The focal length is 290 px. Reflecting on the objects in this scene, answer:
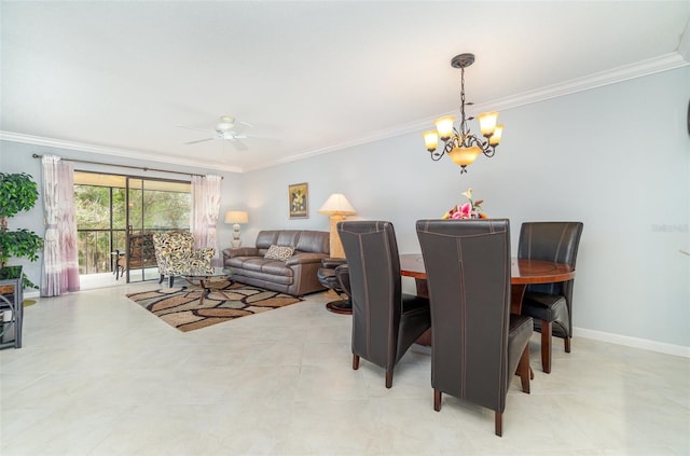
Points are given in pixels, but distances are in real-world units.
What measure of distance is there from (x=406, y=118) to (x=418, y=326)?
263cm

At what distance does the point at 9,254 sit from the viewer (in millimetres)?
3639

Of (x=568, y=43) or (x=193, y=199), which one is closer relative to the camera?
(x=568, y=43)

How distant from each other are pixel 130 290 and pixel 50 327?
5.59 feet

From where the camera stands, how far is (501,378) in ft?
4.58

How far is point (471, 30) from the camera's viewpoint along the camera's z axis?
1.97 metres

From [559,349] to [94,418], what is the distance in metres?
3.23

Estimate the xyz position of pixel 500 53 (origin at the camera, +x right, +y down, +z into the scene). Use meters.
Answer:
(1.19, -1.33, 2.24)

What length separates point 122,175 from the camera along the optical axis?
5.13m

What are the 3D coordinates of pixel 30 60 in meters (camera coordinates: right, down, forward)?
(-2.44, -1.30, 2.29)

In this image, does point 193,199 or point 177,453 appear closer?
point 177,453

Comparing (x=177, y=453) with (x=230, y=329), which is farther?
(x=230, y=329)

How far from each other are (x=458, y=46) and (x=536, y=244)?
1.72 metres

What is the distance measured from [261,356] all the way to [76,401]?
109 cm

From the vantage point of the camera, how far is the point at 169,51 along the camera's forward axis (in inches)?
86.5

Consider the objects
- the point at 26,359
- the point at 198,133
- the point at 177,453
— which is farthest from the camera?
the point at 198,133

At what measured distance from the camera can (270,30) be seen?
1.98 m

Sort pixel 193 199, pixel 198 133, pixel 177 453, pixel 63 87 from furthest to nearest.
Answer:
pixel 193 199, pixel 198 133, pixel 63 87, pixel 177 453

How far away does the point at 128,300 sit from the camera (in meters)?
4.07

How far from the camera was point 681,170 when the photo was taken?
228cm

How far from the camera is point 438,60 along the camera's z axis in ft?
7.66

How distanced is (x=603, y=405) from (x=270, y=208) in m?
5.59

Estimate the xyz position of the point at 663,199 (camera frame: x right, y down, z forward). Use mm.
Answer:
(2537, -223, 2346)
